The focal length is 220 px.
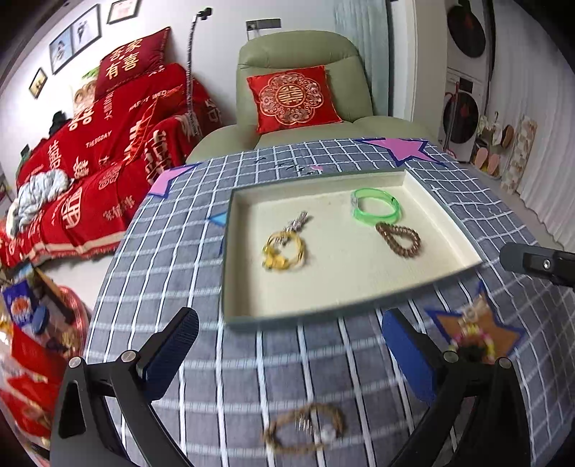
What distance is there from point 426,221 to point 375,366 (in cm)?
22.0

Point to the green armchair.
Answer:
[302,50]

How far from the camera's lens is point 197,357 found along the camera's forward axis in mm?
180

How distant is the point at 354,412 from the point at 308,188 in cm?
29.7

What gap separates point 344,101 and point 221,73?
96.8 centimetres

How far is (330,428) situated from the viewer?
0.13m

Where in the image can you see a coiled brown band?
(399, 238)

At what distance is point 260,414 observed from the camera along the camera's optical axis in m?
0.14

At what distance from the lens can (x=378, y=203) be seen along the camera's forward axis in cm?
31.2

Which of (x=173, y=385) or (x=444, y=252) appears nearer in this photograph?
(x=173, y=385)

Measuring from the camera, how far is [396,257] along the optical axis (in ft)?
0.79

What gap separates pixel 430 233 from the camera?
26.2cm

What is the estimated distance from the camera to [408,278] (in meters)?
0.22

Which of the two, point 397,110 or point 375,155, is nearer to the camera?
point 375,155

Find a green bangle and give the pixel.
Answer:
[376, 206]

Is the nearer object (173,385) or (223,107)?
(173,385)

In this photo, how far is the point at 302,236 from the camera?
0.905 feet

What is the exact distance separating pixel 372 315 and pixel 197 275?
7.96 inches

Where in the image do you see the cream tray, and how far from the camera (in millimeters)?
(248,305), 216 millimeters

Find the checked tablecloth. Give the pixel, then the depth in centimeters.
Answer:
[172,251], 28.4 centimeters

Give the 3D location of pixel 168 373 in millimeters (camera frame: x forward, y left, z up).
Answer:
(68, 49, -51)

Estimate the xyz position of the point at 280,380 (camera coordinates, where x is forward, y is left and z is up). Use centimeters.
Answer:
(16.4, 0.8, -11.5)

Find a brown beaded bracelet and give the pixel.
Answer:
(306, 429)
